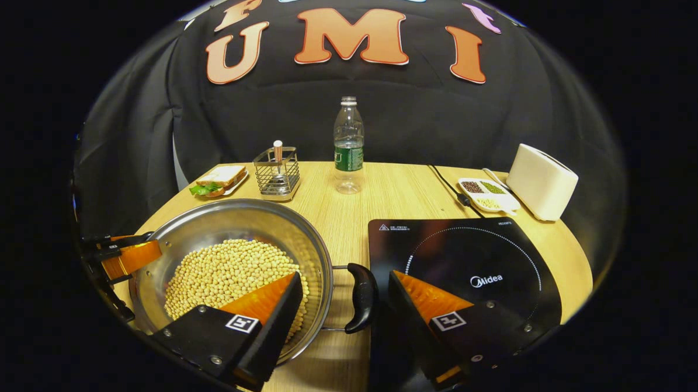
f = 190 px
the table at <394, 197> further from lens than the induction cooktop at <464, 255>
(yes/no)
Yes.
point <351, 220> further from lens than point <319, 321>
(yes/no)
Yes.
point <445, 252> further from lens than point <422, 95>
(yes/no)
No.
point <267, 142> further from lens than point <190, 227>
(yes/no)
Yes.
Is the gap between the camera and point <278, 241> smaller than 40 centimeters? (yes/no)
Yes.
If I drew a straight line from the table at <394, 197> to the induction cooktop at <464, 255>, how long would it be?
Around 24.4 centimeters, point to point.
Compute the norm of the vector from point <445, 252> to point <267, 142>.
Close to 67.7 centimeters.
